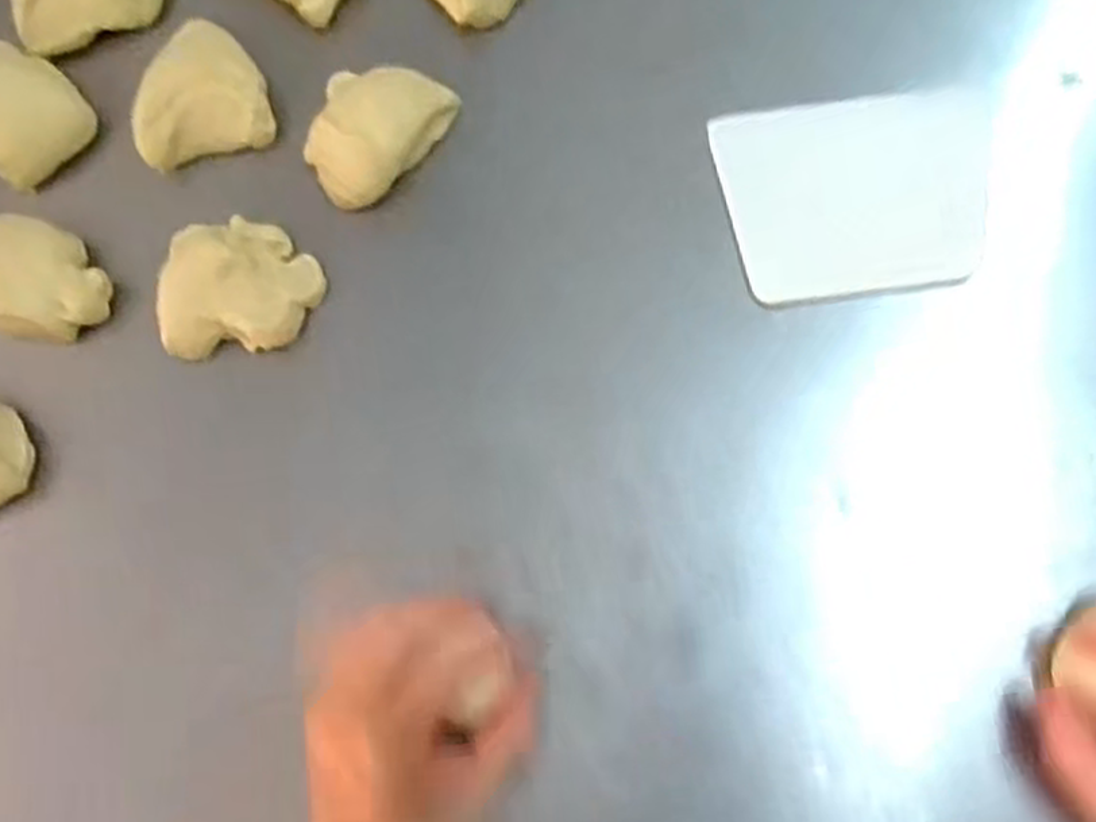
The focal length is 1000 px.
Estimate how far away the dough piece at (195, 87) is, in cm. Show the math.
Edge pixels: (192, 19), (192, 163)
True span ≈ 7.0 cm
Apparent span = 163 − 19 = 144 px
Depth = focal length × true span ÷ apparent span = 1000 × 7.0 ÷ 144 = 48.6 cm
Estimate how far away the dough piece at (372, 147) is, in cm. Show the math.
Edge pixels: (330, 202), (447, 86)
True span ≈ 8.0 cm
Apparent span = √((447 − 330)² + (202 − 86)²) = 165 px
Depth = focal length × true span ÷ apparent span = 1000 × 8.0 ÷ 165 = 48.5 cm
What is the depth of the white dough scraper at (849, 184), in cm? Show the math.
Edge pixels: (723, 201), (993, 166)
True span ≈ 13.5 cm
Apparent span = √((993 − 723)² + (201 − 166)²) = 272 px
Depth = focal length × true span ÷ apparent span = 1000 × 13.5 ÷ 272 = 49.6 cm
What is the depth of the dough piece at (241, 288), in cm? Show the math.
Edge pixels: (156, 288), (327, 288)
True span ≈ 8.4 cm
Apparent span = 327 − 156 = 171 px
Depth = focal length × true span ÷ apparent span = 1000 × 8.4 ÷ 171 = 49.1 cm
